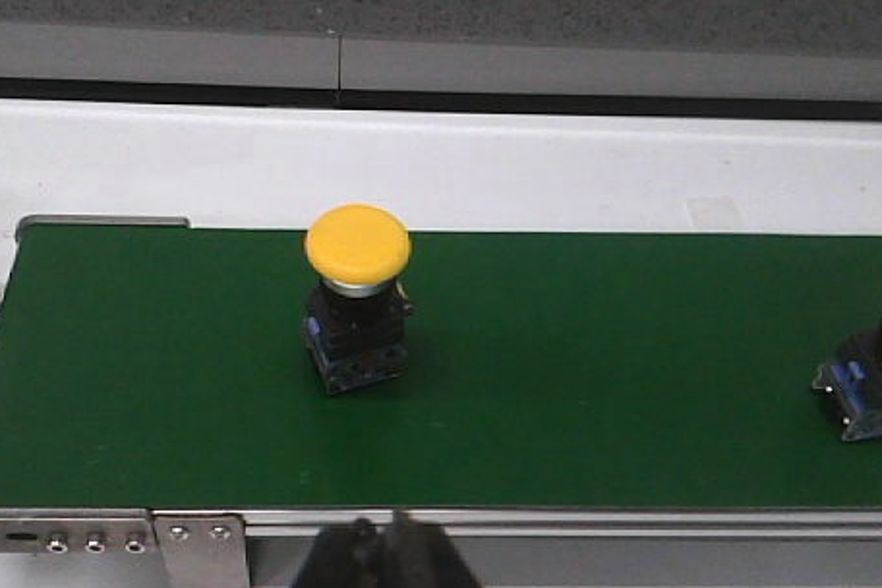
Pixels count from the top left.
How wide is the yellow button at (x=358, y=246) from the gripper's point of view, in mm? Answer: roughly 37 mm
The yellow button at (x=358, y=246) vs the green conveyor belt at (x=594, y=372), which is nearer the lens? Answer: the yellow button
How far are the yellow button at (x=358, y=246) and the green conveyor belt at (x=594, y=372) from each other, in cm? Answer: roughly 12.8 cm
